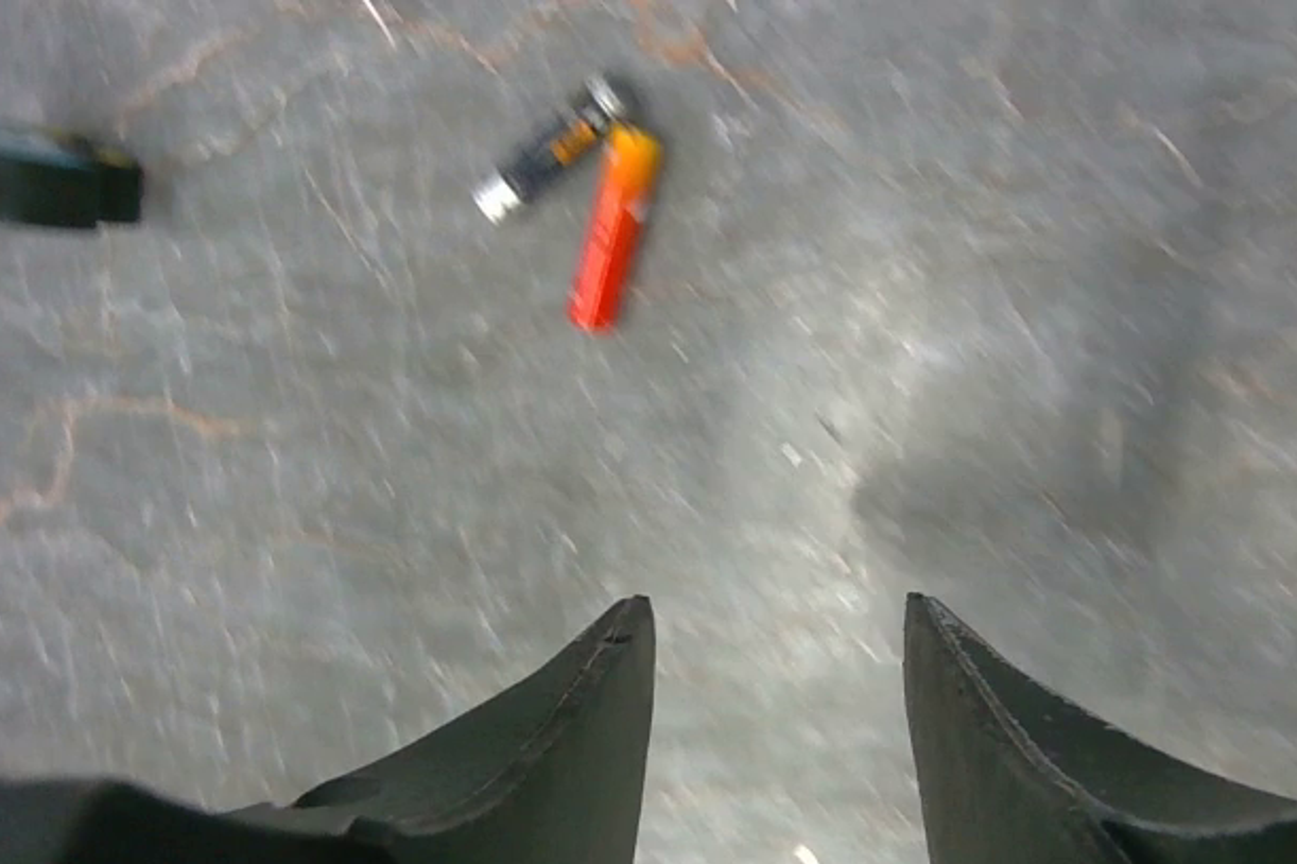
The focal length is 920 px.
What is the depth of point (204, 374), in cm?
26.3
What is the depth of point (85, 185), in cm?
24.0
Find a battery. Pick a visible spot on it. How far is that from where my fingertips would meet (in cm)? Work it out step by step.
Where the fingertips would meet: pixel (778, 618), depth: about 14.9 cm
Battery: pixel (601, 105), depth: about 19.2 cm
Forward = object depth - fingertip depth = 19.2 - 14.9 = 4.3 cm
Right of the fingertips: about -3.8 cm
Down from the fingertips: about -10.3 cm
Distance = sqrt(forward^2 + right^2 + down^2) = sqrt(4.3^2 + (-3.8)^2 + (-10.3)^2) = 11.8 cm
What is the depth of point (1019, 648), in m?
0.189
